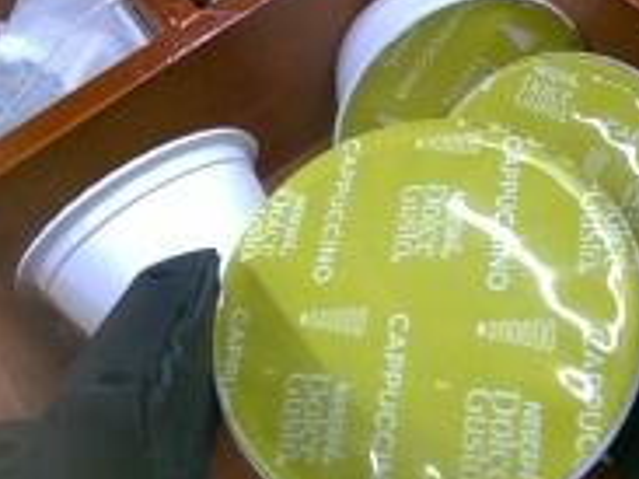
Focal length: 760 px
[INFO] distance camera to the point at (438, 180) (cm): 8.9
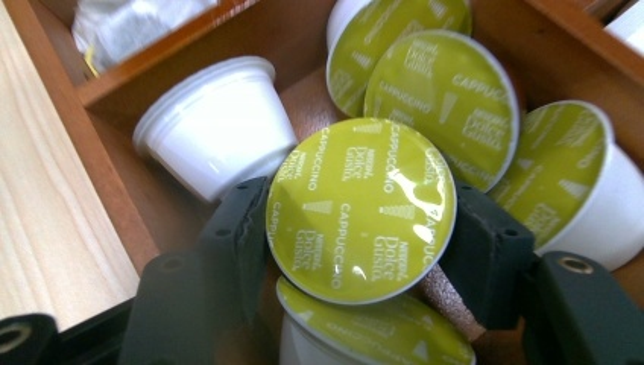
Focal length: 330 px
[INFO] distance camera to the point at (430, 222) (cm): 7.0
